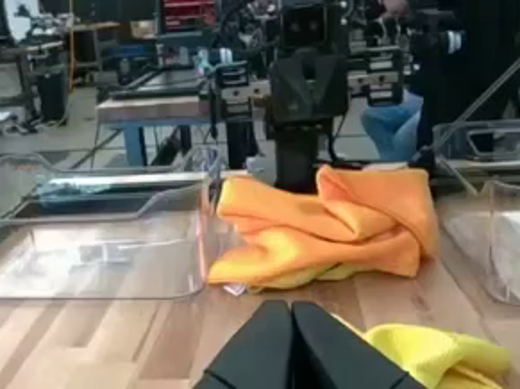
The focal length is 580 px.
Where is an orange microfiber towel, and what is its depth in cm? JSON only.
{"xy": [358, 227], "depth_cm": 52.0}
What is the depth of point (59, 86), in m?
4.560
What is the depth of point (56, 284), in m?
0.555
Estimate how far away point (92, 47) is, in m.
4.522
